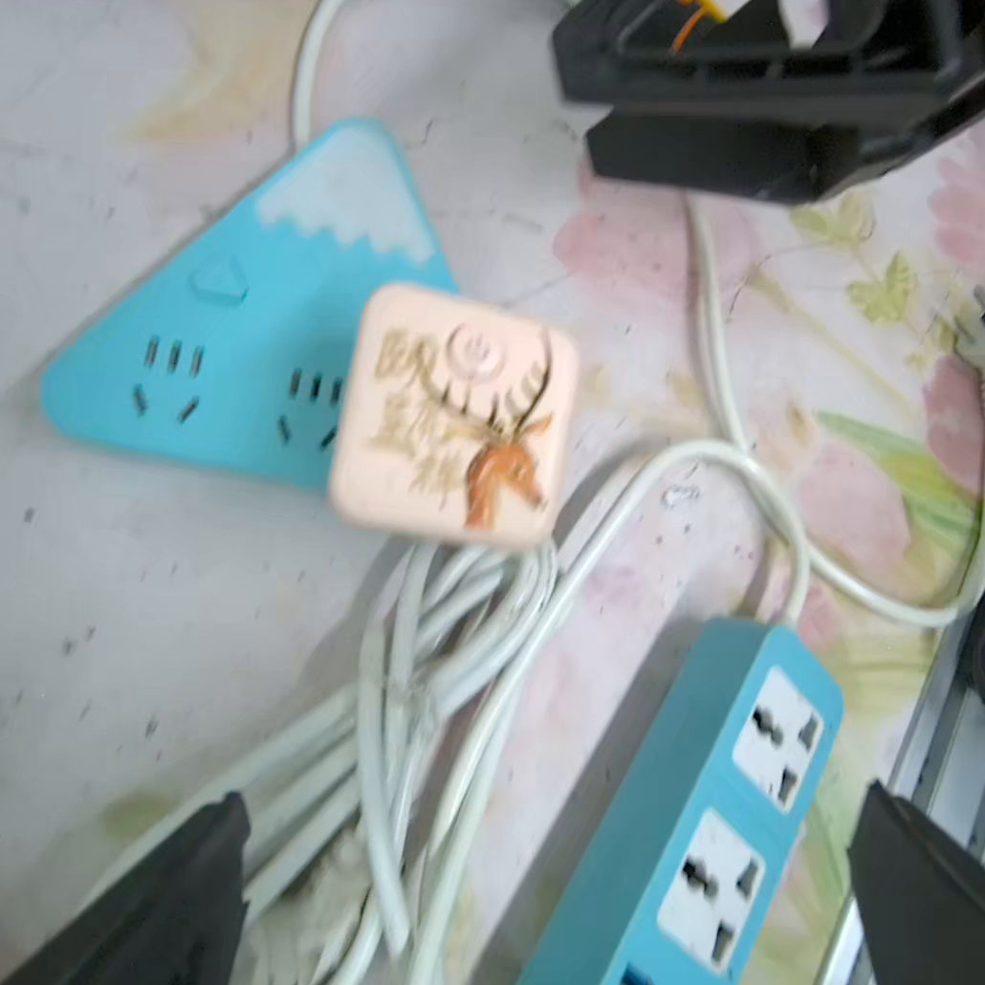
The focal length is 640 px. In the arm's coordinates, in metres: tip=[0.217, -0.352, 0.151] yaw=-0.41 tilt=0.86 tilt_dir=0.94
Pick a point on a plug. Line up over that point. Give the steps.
Plug: pixel (456, 412)
Spot straight below the gripper: (459, 786)
Gap right in the picture ≈ -0.014 m
Gap up in the picture ≈ 0.082 m
Picture right, in the arm's axes = (cos(yaw), sin(yaw)) = (cos(-0.41), sin(-0.41)) = (0.917, -0.399)
Picture up, in the arm's axes = (-sin(yaw), cos(yaw)) = (0.399, 0.917)
Move = gap right * picture right + gap up * picture up = -0.014 * (0.917, -0.399) + 0.082 * (0.399, 0.917) = (0.020, 0.081) m
New position = tip + move = (0.217, -0.352) + (0.020, 0.081) = (0.237, -0.271) m
Distance to move = sqrt(0.020^2 + 0.081^2) = 0.083 m
Lined up before the move (within 0.02 m)? 0.083 >= 0.02, so no
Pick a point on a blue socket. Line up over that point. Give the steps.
Blue socket: pixel (233, 354)
Spot straight below the gripper: (459, 786)
Gap right in the picture ≈ -0.079 m
Gap up in the picture ≈ 0.119 m
Picture right, in the arm's axes = (cos(yaw), sin(yaw)) = (cos(-0.41), sin(-0.41)) = (0.917, -0.399)
Picture up, in the arm's axes = (-sin(yaw), cos(yaw)) = (0.399, 0.917)
Move = gap right * picture right + gap up * picture up = -0.079 * (0.917, -0.399) + 0.119 * (0.399, 0.917) = (-0.025, 0.141) m
New position = tip + move = (0.217, -0.352) + (-0.025, 0.141) = (0.192, -0.211) m
Distance to move = sqrt((-0.025)^2 + 0.141^2) = 0.143 m
Lined up before the move (within 0.02 m)? 0.143 >= 0.02, so no
